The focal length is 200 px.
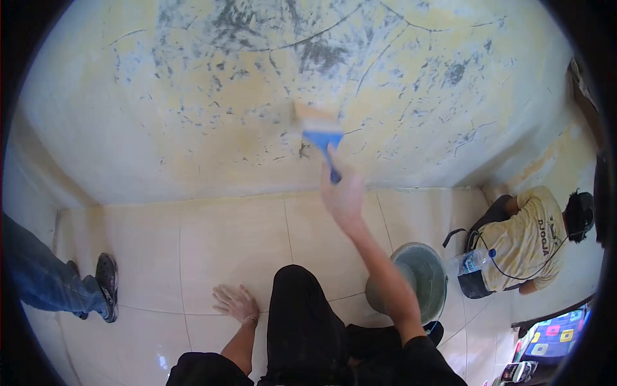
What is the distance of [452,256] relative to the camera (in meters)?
0.76

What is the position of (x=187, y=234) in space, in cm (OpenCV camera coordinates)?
(-42.4, 13.2, 60.7)

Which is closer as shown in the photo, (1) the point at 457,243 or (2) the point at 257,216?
(2) the point at 257,216

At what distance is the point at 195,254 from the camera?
588 mm

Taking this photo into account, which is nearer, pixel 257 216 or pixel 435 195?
pixel 257 216

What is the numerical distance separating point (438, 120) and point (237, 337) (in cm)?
81.1

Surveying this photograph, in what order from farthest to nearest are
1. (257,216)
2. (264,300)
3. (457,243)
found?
(457,243), (257,216), (264,300)

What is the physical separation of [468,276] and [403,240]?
16.58 inches

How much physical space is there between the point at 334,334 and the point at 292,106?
0.57 meters

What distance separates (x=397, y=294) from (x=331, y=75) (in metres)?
0.42

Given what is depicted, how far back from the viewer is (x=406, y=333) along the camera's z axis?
25.4 centimetres

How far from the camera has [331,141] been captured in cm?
36.3

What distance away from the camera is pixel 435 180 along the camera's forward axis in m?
0.85

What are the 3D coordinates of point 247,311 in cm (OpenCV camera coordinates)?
(-18.2, 35.7, 52.5)

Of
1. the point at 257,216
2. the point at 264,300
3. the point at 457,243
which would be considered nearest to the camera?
the point at 264,300

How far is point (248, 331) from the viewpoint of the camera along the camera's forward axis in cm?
42.5

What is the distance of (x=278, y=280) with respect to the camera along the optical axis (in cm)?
46.4

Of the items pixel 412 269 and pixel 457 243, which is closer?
pixel 412 269

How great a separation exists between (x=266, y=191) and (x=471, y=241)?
0.99 metres

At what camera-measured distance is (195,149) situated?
1.461 feet

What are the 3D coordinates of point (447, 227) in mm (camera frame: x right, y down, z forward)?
(757, 158, 850)

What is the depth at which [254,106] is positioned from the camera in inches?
14.61

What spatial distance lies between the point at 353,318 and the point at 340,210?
53.5cm
